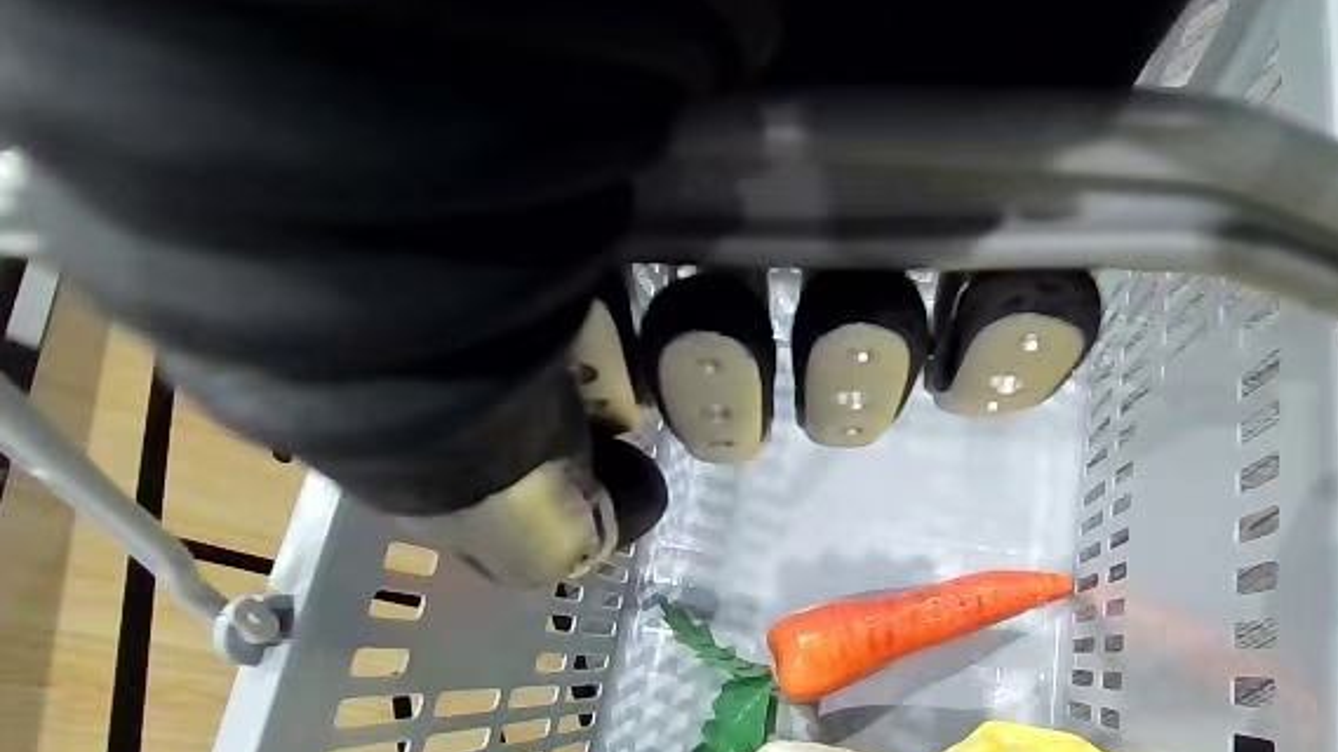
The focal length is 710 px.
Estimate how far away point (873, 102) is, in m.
0.062
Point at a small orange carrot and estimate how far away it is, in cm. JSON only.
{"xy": [838, 642], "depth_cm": 30.2}
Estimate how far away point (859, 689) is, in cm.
33.3
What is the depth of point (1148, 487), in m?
0.258
